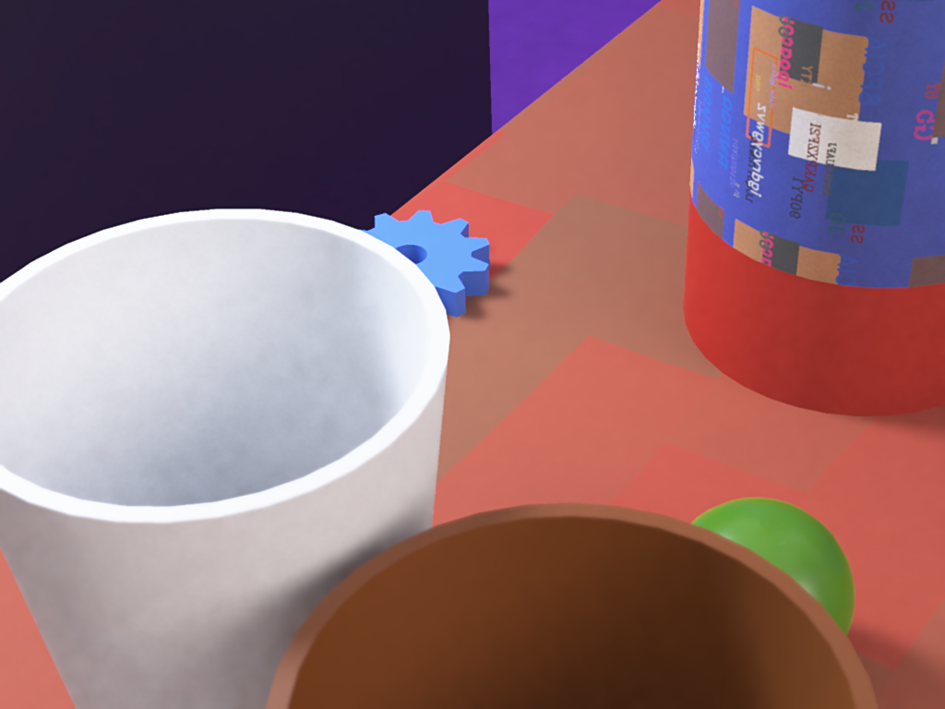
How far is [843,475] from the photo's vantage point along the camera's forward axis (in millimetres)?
401

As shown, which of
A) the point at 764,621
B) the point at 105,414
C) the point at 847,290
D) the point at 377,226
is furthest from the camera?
the point at 377,226

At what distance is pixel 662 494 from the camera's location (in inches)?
15.65

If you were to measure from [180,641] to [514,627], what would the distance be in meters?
0.053

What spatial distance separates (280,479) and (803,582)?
10.6 cm

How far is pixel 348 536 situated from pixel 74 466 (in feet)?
0.250

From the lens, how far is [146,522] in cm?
23.7

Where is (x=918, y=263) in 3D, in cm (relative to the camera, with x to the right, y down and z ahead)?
(10.6, -2.2, 38.9)

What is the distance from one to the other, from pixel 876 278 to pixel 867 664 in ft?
0.307

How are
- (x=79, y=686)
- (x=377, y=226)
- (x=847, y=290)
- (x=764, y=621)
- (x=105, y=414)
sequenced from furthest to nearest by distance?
(x=377, y=226)
(x=847, y=290)
(x=105, y=414)
(x=79, y=686)
(x=764, y=621)

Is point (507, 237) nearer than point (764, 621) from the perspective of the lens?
No

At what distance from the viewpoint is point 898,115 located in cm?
36.5

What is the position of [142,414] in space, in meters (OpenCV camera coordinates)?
(-0.063, 0.012, 0.315)

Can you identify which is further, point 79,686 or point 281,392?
point 281,392

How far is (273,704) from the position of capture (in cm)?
22.8

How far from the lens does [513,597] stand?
0.863 feet

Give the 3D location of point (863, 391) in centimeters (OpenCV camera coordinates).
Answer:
(9.8, 0.9, 41.3)

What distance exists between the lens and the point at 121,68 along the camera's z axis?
81.1cm

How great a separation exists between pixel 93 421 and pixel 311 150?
674 millimetres

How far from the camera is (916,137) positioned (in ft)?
1.208

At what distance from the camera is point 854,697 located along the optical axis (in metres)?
0.226

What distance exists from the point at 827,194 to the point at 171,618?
0.198 meters
